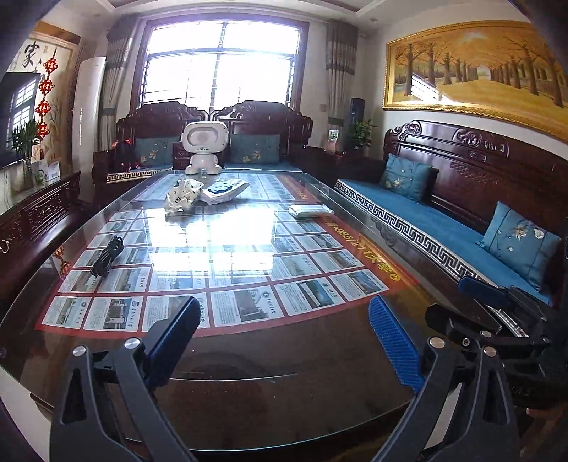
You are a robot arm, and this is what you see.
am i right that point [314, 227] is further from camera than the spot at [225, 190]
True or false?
false
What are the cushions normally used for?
They are used to make sitting or leaning back more comfortable.
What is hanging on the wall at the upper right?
A framed painting of trees
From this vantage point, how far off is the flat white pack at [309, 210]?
The range from the camera to the flat white pack at [309, 210] is 64.3 cm.
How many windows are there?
One window
